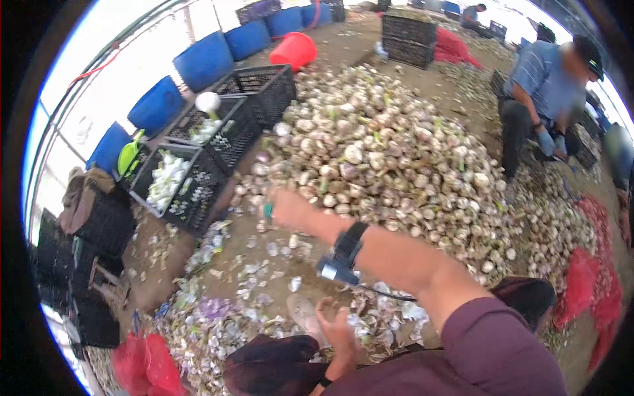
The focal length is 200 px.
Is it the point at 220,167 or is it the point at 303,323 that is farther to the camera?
the point at 220,167

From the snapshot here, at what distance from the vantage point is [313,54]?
1094mm

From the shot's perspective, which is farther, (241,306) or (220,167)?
(220,167)

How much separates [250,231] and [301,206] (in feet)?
2.088

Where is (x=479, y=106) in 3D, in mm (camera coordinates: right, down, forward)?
(1117, -744, 1153)

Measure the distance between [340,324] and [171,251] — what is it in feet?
2.636

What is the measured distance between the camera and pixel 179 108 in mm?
1245

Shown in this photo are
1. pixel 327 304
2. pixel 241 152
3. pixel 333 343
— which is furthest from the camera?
pixel 241 152

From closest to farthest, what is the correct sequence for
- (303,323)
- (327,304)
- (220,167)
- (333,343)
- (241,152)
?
(333,343) < (327,304) < (303,323) < (220,167) < (241,152)

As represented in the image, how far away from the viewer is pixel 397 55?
131.8 centimetres

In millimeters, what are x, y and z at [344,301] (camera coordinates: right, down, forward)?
(34, 357, 674)

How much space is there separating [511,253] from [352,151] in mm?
881

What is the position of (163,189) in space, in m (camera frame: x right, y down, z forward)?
(-0.744, -0.055, 0.643)

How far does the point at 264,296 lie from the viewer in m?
0.677

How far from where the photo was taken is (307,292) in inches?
27.30

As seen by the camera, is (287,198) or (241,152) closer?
(287,198)

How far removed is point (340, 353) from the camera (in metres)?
0.294

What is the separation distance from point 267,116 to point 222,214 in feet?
1.675

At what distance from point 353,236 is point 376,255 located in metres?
0.042

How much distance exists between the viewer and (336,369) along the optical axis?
281mm

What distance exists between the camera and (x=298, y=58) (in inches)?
40.14

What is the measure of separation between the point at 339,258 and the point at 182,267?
85.8 cm

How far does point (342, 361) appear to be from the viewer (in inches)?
11.34
